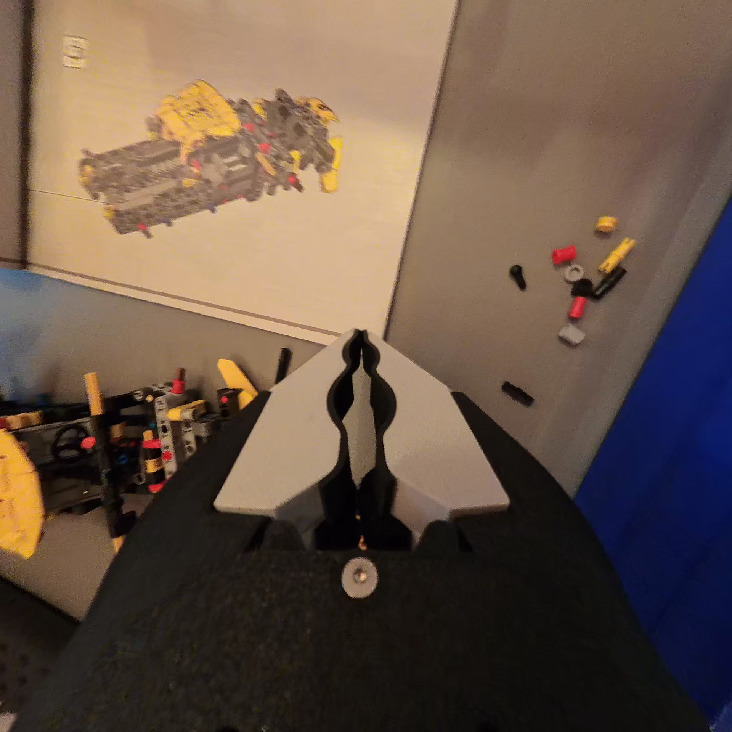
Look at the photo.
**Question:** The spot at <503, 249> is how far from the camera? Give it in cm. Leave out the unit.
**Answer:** 15.6

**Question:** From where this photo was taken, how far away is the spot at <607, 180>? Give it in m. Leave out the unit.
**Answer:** 0.143

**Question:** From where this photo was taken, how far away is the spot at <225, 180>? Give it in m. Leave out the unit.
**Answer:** 0.179

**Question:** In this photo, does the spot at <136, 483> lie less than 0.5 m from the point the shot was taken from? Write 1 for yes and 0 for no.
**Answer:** 1

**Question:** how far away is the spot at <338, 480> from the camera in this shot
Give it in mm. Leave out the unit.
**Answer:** 71

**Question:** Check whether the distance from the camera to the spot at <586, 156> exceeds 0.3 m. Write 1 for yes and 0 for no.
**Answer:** 0

